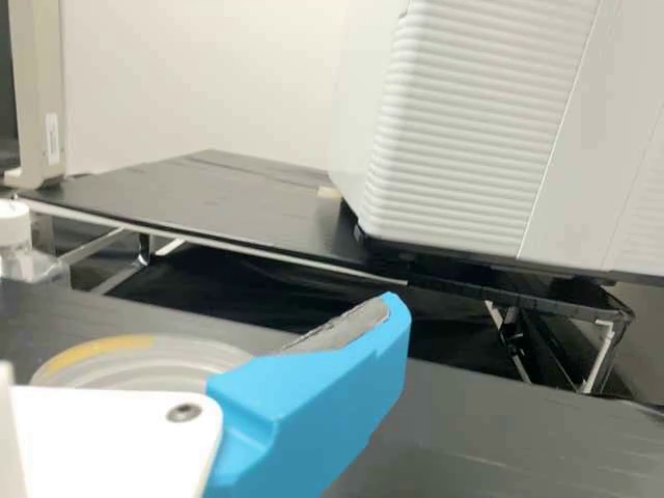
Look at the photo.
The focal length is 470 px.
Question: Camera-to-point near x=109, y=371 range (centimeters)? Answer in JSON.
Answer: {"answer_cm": 20.4}

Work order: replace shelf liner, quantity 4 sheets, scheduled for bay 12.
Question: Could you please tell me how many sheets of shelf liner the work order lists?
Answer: The work order lists 4 sheets of shelf liner.

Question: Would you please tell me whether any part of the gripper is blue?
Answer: Yes, the gripper's finger is blue.

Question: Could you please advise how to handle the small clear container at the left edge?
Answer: Gently, keeping it upright.

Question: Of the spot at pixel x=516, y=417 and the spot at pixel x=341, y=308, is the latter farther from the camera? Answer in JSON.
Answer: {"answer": true}

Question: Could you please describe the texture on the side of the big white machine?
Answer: It has many parallel horizontal ridges.

